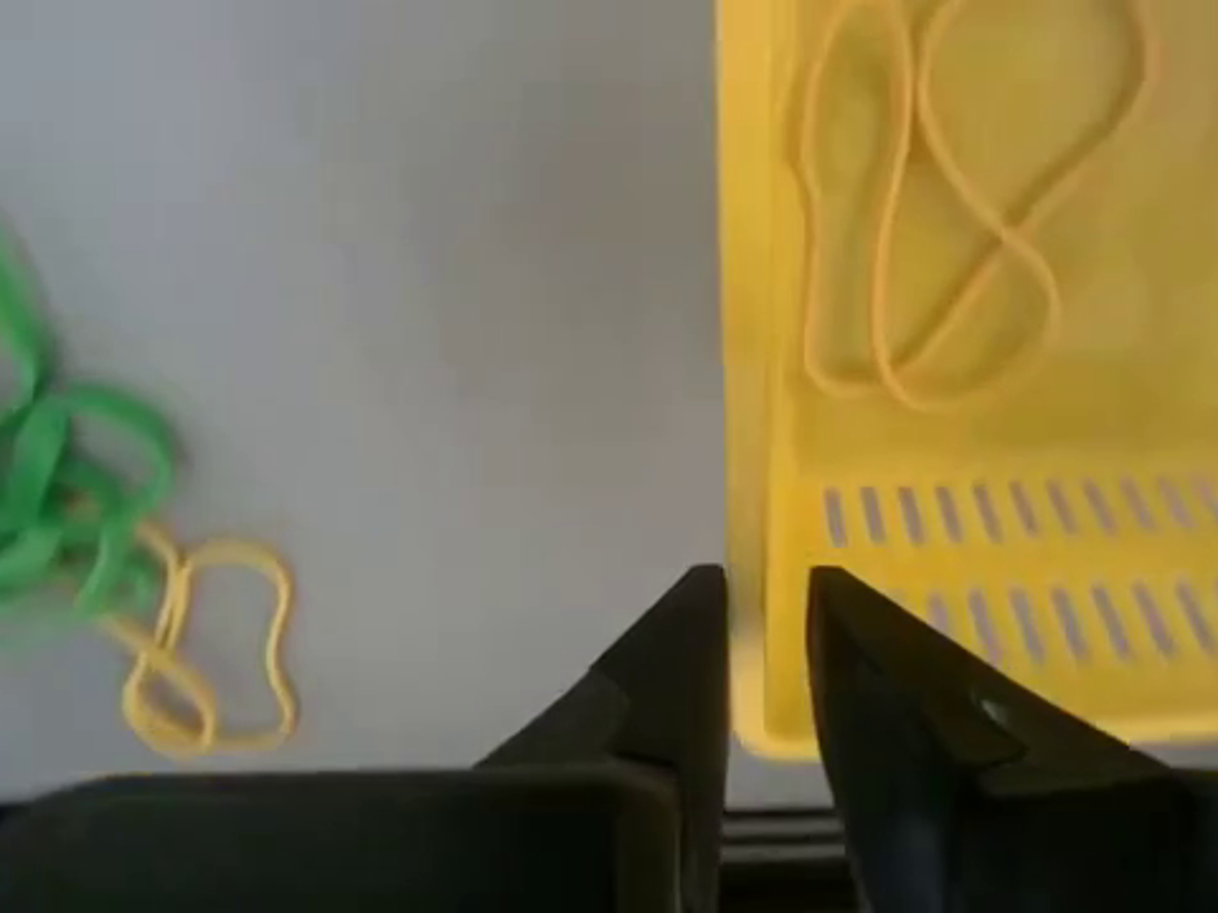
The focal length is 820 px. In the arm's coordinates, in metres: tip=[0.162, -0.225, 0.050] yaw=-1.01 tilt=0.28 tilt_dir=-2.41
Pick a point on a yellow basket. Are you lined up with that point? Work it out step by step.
Yellow basket: at (1165, 493)
Where the gripper would land: (729, 392)
Error right in the image ≈ 0.081 m
Error up in the image ≈ -0.016 m
Image right, in the arm's axes = (cos(yaw), sin(yaw)) = (cos(-1.01), sin(-1.01)) = (0.532, -0.847)
Image up, in the arm's axes = (-sin(yaw), cos(yaw)) = (0.847, 0.532)
Move = error right × image right + error up × image up = 0.081 × (0.532, -0.847) + (-0.016) × (0.847, 0.532) = (0.030, -0.077) m
New position = tip + move = (0.162, -0.225) + (0.030, -0.077) = (0.192, -0.302) m
Distance to move = √(0.030² + (-0.077)²) = 0.083 m
Lined up (within 0.02 m)? 0.083 ≥ 0.02, so no
